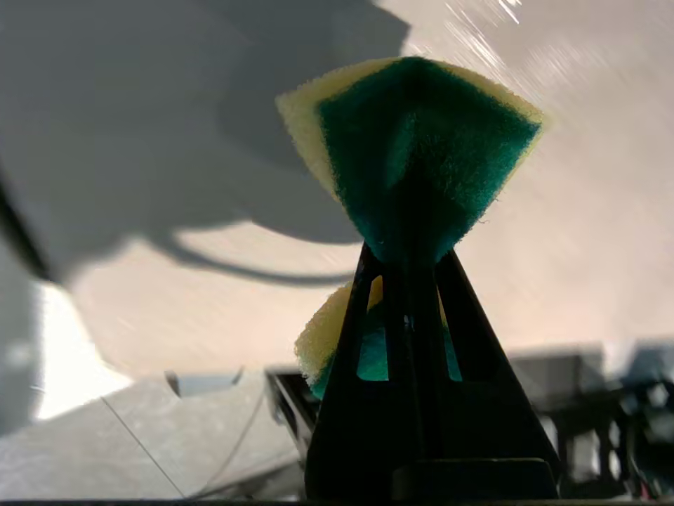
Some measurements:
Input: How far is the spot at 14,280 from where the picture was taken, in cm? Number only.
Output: 30.7
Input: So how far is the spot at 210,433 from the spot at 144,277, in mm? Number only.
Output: 1351
